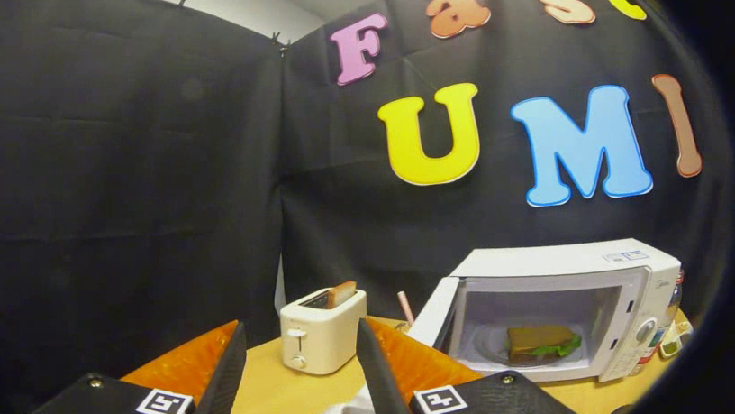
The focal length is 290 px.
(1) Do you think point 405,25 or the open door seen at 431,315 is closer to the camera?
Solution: The open door seen at 431,315 is closer.
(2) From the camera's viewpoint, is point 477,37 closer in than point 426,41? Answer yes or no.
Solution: yes
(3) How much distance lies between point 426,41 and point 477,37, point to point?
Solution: My estimate is 18.2 cm.
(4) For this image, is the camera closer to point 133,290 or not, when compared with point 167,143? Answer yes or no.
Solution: yes
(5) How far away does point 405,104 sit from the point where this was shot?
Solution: Maybe 84.1 cm.
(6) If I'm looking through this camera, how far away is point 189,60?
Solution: Somewhere near 78.8 cm.
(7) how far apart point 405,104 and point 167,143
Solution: It comes to 74.3 cm.
